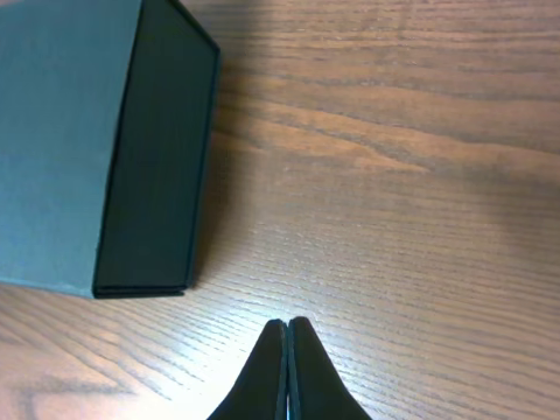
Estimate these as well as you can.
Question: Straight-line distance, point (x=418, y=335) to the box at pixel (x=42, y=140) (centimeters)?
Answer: 23.3

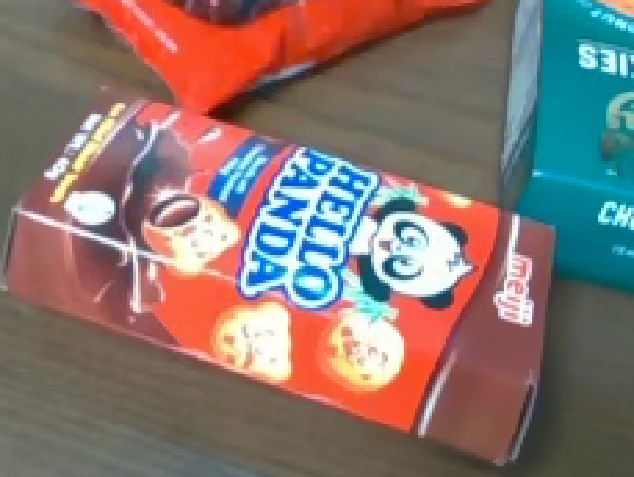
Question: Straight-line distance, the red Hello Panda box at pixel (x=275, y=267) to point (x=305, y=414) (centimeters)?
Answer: 4.8

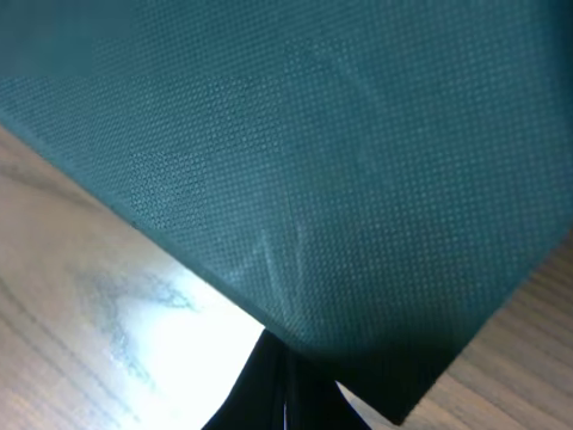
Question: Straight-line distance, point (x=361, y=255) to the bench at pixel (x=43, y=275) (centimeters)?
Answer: 18.4

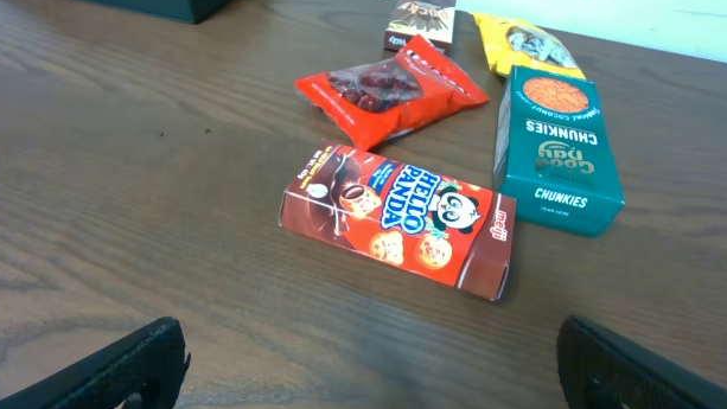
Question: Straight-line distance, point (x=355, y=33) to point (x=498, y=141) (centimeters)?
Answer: 24.3

